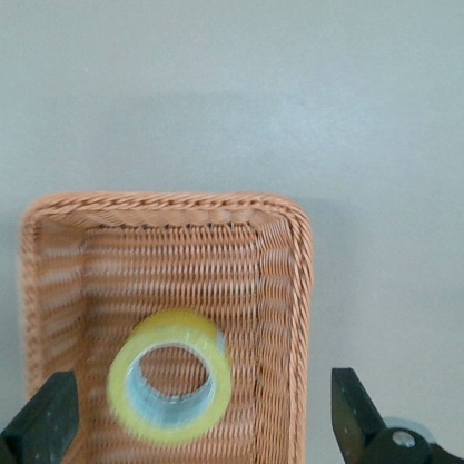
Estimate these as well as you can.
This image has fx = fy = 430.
To place the basket at pixel [110, 259] at the tape, would a person move it down or up in the picture?
1: up
2: down
2
Is the tape too wide to go between the gripper's fingers at their full opening of 300mm?
1: No
2: Yes
1
Toward which side of the image, left or right, must the basket at pixel [110, 259] move to be horizontally centred?
1: left
2: right
2
